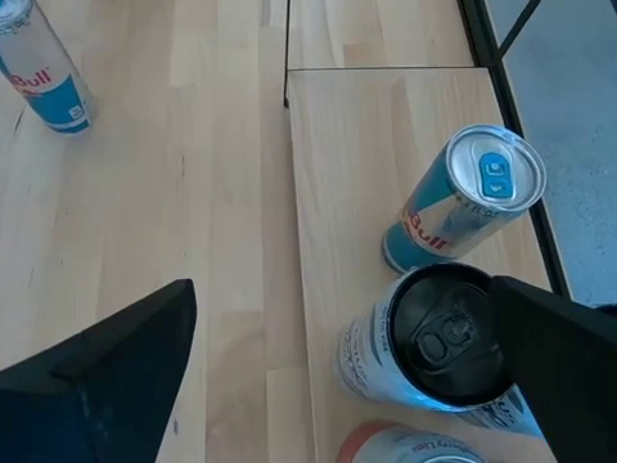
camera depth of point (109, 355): 66 mm.
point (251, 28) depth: 466 mm.
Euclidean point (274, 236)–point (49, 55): 229 mm.
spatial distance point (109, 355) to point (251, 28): 470 mm.
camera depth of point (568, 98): 1483 mm.
